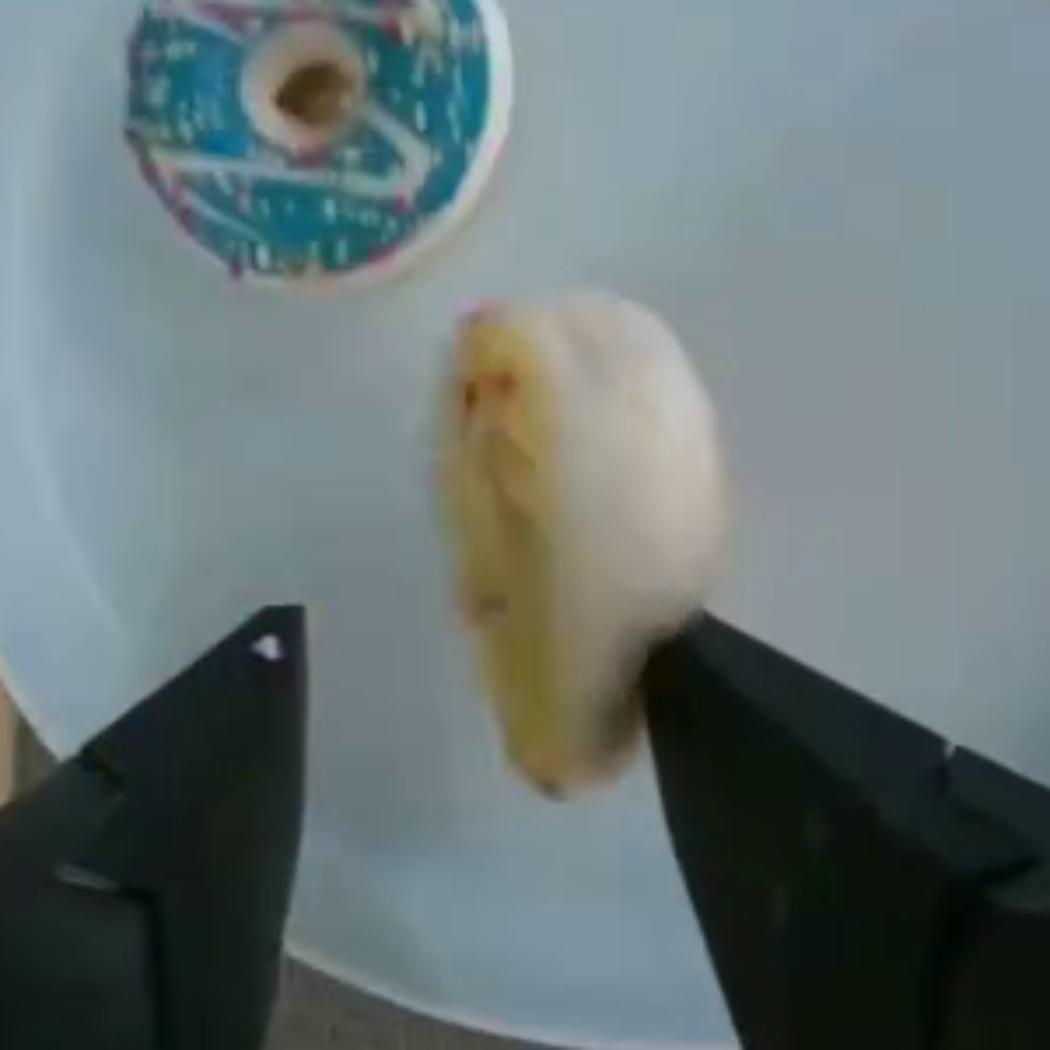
Suppose the image is mirrored so that its left and right trade places. Is the blue-frosted donut located at <309, 78> then on the left or right side? -> right
After a left-right flip of the image, is the small pale yellow donut located at <579, 568> to the left or right of the blue-frosted donut located at <309, 78>? -> left
If this photo were rotated 180 degrees, which would then sit nearer the bottom edge, the blue-frosted donut located at <309, 78> or the small pale yellow donut located at <579, 568>? -> the blue-frosted donut
